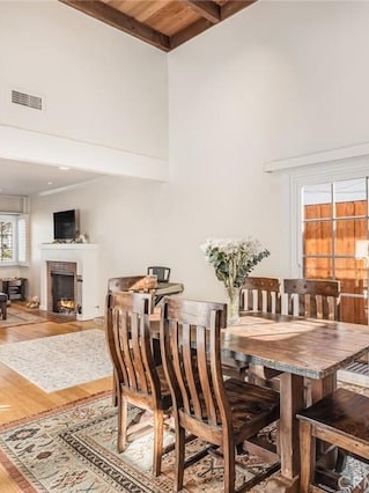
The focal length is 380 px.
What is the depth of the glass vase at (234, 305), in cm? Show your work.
Opposite edges: (234, 287), (234, 324)
Actual span ≈ 25.8 cm
Span in pixels = 324 - 287 = 37 px
Distance = focal length · actual span / span in pixels = 380 · 25.8 / 37 = 265.0 cm
